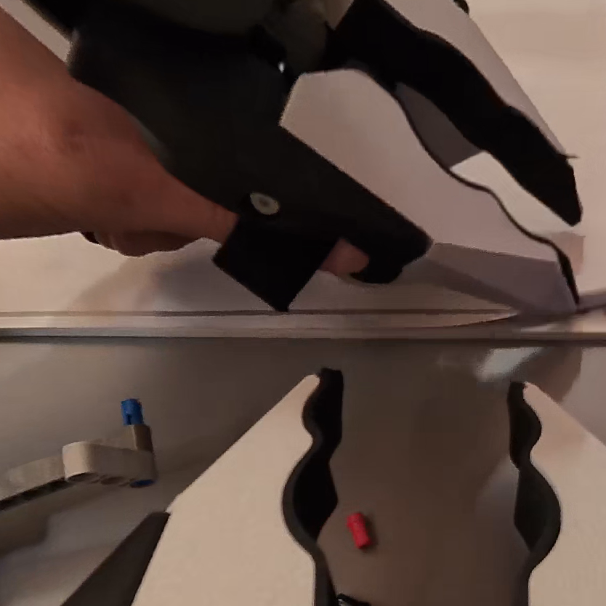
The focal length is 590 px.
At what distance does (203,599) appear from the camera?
2.96 inches

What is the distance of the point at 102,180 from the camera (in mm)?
149

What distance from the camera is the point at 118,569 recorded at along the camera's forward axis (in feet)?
0.27

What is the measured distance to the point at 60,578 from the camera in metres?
0.18

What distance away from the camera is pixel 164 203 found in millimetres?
152

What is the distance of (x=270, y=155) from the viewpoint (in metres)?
0.12

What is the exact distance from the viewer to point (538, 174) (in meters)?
0.18
